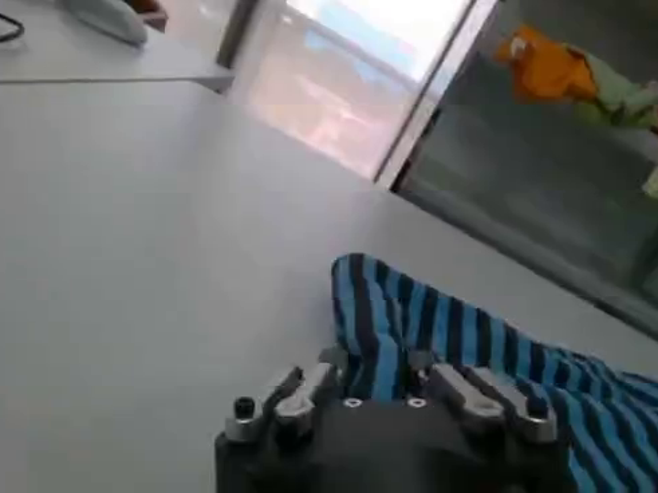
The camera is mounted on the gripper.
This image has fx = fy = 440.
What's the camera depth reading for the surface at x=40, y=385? Somewhere near 140 mm.
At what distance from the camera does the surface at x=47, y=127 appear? It's roughly 285 mm from the lens.
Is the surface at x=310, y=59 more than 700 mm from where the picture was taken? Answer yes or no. Yes
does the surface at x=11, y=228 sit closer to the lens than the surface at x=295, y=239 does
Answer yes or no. Yes
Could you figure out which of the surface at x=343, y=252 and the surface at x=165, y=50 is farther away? The surface at x=165, y=50, I'd say.
